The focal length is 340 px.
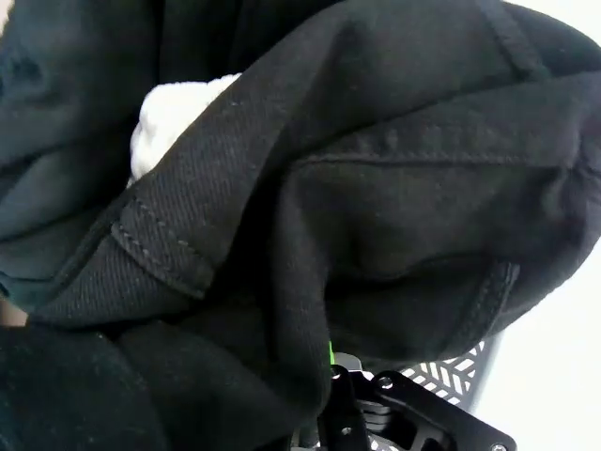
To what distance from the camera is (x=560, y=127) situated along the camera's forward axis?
0.301 ft

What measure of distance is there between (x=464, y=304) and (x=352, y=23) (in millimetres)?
110

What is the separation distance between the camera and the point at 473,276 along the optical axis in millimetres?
121

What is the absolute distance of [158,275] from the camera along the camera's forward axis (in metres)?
0.09

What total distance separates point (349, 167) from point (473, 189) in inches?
1.76

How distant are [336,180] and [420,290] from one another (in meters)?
0.06

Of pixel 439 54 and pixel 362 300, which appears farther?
pixel 362 300

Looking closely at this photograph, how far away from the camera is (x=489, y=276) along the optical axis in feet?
0.39

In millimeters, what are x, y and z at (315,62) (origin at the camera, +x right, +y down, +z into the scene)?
(5, -47, 90)

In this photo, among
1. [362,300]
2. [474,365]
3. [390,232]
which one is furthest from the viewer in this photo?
[474,365]

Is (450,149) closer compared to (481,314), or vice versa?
(450,149)

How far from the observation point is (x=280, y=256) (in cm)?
10.5

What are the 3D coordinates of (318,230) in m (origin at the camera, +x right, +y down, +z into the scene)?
(0.006, 0.001, 0.112)

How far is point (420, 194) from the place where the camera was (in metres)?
0.10

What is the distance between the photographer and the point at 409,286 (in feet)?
0.42

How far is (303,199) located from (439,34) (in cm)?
7.2

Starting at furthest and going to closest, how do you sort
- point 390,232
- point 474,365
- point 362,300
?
point 474,365 > point 362,300 > point 390,232

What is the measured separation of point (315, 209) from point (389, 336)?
0.07m

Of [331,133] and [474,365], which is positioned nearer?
[331,133]

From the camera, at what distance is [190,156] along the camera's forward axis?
8.7 cm

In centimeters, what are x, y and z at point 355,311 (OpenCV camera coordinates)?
(2.3, 3.5, 13.5)

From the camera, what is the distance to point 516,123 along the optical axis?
96 mm

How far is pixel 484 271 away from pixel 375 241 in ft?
0.16
